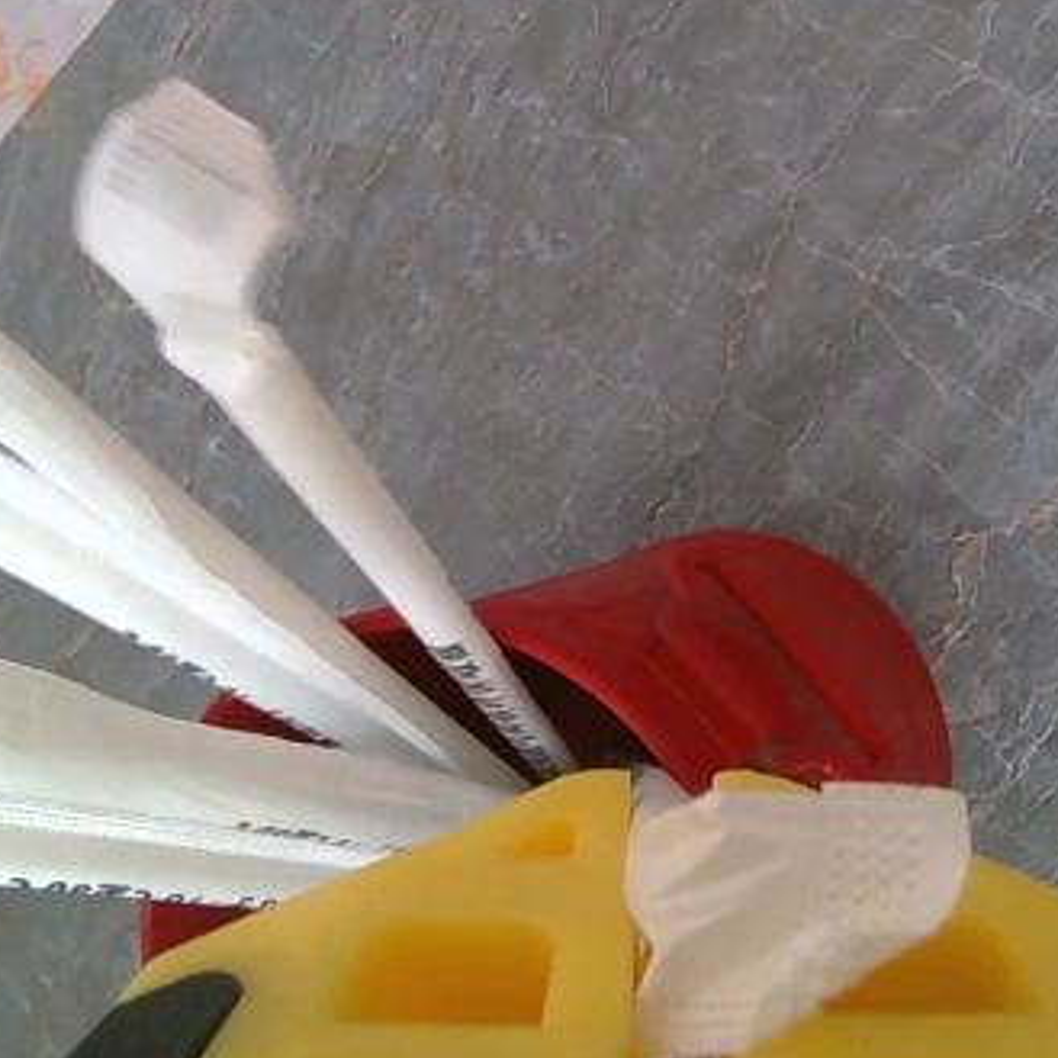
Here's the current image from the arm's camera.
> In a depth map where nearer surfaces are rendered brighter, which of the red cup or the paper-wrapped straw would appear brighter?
The paper-wrapped straw.
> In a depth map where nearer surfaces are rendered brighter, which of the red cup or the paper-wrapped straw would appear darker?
The red cup.
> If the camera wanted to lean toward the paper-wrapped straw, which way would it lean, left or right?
Right.
